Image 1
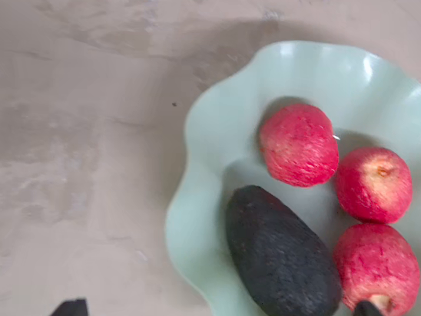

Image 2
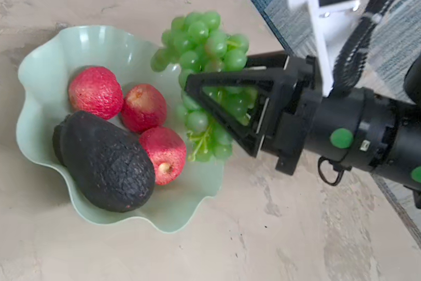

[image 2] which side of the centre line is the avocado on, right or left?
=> left
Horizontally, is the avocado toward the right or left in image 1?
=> right
